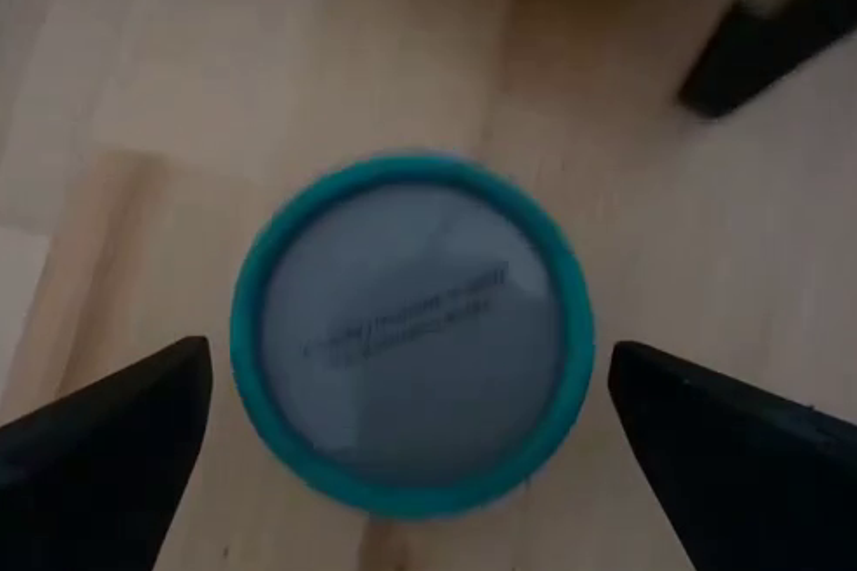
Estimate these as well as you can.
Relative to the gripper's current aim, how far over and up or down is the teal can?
left by 4 mm and up by 11 mm
